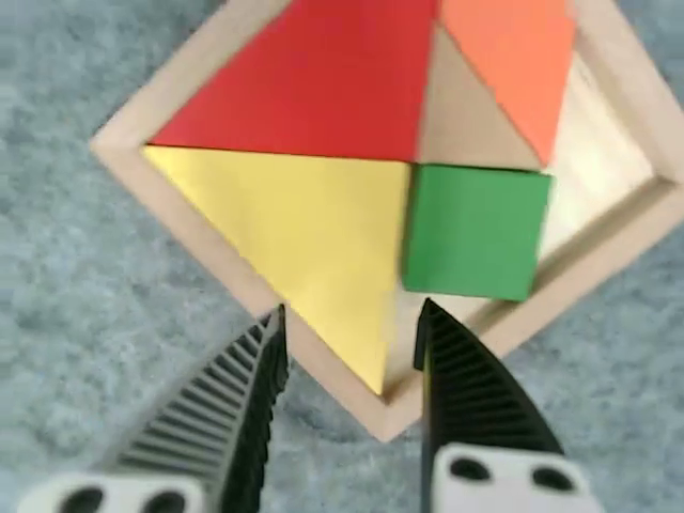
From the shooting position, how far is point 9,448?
0.162 meters

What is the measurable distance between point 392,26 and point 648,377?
133mm

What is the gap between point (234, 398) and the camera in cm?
9.4

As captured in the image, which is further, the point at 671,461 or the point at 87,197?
the point at 671,461

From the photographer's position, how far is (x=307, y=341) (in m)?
0.143

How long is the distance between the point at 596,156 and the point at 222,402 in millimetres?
115

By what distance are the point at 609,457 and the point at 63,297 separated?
184mm

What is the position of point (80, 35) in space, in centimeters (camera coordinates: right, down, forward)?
(-6.9, -5.9, 12.9)

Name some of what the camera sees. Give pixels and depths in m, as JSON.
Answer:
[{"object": "orange triangle", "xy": [514, 59], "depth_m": 0.122}, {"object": "green square", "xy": [473, 230], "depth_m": 0.133}, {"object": "red triangle", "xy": [309, 79], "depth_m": 0.123}, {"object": "yellow triangle", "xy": [305, 223], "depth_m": 0.133}]

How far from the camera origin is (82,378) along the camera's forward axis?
0.155 meters

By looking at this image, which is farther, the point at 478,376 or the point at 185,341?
the point at 185,341

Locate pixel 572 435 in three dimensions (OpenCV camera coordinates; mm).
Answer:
(77, 59, 160)

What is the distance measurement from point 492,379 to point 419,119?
2.65 inches

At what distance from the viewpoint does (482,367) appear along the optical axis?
103 mm

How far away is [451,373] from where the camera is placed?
102 millimetres

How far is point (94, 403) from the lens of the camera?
15.7cm

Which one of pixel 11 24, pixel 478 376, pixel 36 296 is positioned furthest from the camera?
pixel 36 296

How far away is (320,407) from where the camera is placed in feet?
0.517
